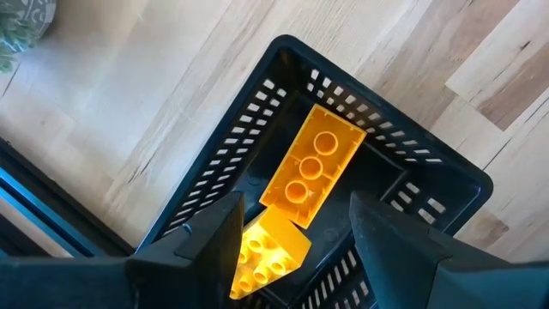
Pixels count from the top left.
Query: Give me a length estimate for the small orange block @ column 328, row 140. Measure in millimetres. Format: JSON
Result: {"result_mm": 62}
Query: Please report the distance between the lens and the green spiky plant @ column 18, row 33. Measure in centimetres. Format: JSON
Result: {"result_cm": 14.8}
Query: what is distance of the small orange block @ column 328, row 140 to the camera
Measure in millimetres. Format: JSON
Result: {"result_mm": 152}
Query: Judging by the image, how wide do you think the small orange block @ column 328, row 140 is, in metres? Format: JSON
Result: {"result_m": 0.031}
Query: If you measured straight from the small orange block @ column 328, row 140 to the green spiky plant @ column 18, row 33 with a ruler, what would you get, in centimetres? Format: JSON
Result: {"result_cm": 17.6}
